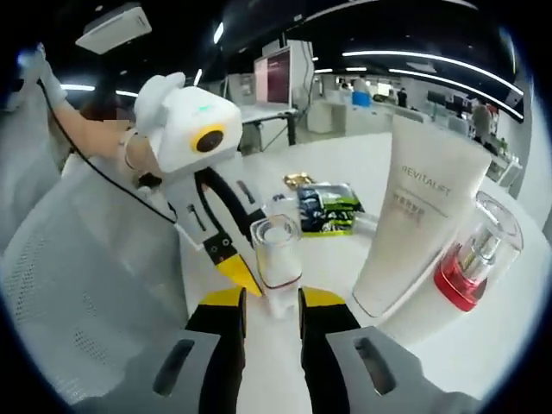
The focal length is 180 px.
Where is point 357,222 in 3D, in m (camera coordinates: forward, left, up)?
(0.247, -0.123, -0.021)

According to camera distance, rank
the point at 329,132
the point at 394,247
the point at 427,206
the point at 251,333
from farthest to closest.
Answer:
the point at 329,132 > the point at 251,333 > the point at 394,247 > the point at 427,206

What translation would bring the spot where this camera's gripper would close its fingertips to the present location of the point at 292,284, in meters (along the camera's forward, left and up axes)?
(0.004, -0.004, -0.003)

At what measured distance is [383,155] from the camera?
53.5 cm

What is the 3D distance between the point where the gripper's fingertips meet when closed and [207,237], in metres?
0.076

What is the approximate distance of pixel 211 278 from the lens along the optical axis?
0.220 metres

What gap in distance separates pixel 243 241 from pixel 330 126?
3675mm

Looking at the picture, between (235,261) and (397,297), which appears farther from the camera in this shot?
(235,261)

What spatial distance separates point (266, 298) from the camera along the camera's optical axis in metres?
0.193

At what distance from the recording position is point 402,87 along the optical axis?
3016mm

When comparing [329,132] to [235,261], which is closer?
[235,261]

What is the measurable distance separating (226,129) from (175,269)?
21.8cm

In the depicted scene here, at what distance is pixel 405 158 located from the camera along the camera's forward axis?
0.078 meters

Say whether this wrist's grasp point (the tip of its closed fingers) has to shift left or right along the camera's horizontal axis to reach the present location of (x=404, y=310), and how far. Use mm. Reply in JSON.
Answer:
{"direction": "right", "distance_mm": 80}

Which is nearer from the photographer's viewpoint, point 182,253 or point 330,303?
point 330,303

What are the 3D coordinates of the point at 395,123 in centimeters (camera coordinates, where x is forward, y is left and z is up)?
(7.8, -6.9, 4.7)

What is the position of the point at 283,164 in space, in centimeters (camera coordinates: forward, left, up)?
(50.8, -2.8, 12.4)

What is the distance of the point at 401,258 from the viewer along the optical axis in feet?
0.297

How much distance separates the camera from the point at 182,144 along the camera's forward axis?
108 mm

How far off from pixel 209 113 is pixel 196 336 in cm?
12.3

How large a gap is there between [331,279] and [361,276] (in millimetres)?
73

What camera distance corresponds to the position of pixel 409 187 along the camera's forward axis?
80 millimetres

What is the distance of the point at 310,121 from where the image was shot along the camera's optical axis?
338.8 centimetres

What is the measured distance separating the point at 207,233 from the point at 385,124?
256.6cm

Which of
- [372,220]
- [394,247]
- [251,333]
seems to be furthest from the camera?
[372,220]

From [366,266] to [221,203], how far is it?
0.307 meters

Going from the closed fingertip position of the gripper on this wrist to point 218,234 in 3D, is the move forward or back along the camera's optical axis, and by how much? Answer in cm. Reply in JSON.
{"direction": "forward", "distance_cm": 2.2}
